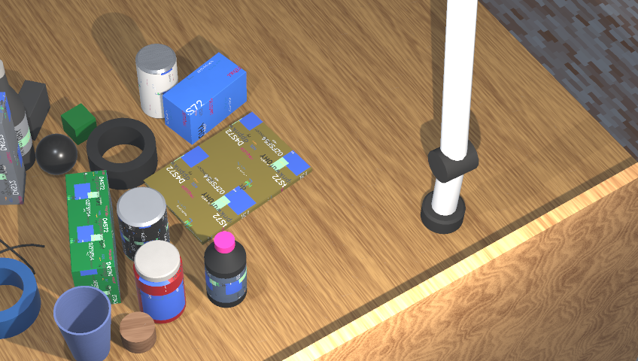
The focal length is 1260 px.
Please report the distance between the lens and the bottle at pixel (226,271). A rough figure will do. 183cm.
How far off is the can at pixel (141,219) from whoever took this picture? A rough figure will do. 187cm.
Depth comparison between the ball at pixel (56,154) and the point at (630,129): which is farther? The point at (630,129).
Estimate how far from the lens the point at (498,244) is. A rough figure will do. 165cm.
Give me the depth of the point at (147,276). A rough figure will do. 179cm.
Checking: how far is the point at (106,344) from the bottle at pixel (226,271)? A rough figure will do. 20cm.
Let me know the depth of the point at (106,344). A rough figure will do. 182cm.
